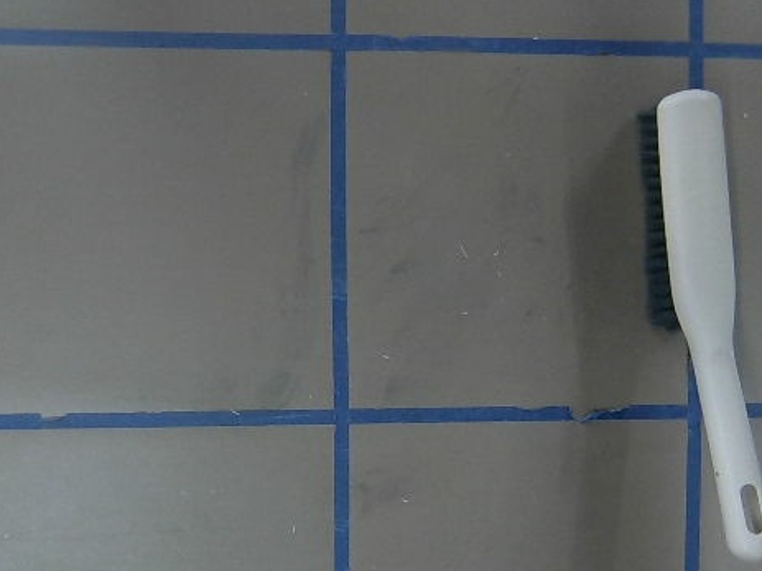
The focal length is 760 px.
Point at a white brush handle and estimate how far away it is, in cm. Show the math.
Position in the image: (693, 162)
Edges: (683, 91), (740, 556)
Size in the image = √((740 − 683)² + (556 − 91)²) = 468 px
Physical size ≈ 27.4 cm
Depth = focal length × physical size ÷ size in the image = 760 × 27.4 ÷ 468 = 44.5 cm
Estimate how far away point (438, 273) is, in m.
0.495
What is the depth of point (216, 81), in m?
0.479
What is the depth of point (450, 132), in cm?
49.1
